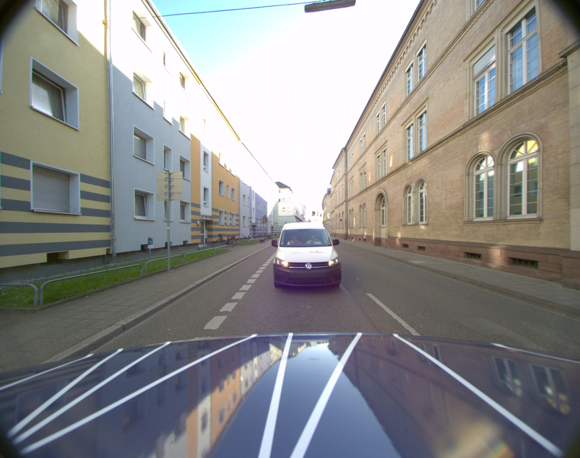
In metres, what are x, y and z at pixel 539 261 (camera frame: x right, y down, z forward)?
(7.27, 0.87, 5.96)

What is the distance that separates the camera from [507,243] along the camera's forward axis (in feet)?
22.9

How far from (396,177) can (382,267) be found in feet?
29.3

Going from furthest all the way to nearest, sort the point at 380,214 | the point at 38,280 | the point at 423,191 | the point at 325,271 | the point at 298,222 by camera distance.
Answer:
the point at 298,222
the point at 380,214
the point at 423,191
the point at 38,280
the point at 325,271

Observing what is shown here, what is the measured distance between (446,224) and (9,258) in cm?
1535

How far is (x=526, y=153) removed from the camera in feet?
21.7

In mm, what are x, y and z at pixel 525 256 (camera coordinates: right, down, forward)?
(7277, 776, 6310)

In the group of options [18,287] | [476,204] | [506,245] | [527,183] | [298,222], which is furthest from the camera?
[298,222]

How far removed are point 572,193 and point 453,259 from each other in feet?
16.0

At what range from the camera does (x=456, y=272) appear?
7.74 meters

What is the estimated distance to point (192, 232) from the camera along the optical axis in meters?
13.8

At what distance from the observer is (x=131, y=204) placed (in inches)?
348

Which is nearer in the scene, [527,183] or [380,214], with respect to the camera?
[527,183]

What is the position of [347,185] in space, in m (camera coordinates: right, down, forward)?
(8.59, -6.93, 31.00)

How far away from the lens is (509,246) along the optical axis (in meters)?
6.90

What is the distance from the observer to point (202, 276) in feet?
23.3

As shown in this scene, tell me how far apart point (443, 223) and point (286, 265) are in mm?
9350

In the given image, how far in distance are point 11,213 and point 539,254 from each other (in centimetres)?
1436

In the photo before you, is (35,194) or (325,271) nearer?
(325,271)

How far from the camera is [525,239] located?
6.39 m

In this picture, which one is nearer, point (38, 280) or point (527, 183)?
point (38, 280)

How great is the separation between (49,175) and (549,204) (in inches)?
575

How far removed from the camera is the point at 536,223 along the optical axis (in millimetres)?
6032
